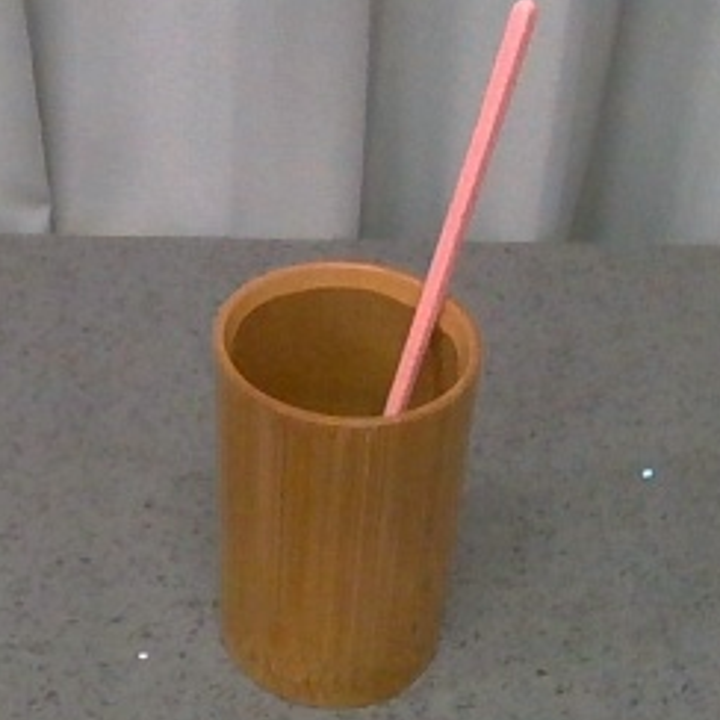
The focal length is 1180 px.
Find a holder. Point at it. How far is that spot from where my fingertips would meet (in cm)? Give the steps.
Where the fingertips would meet: pixel (313, 464), depth ~ 10.0 cm
Holder: pixel (343, 485), depth ~ 34.5 cm
Ahead = object depth - fingertip depth = 34.5 - 10.0 = 24.5 cm
Right of the fingertips ~ 2.8 cm
Down from the fingertips ~ 6.1 cm
Distance = sqrt(ahead**2 + right**2 + down**2) = sqrt(24.5**2 + 2.8**2 + 6.1**2) = 25.4 cm
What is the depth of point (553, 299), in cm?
60.2
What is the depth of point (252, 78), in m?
0.596
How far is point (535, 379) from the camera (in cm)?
54.8
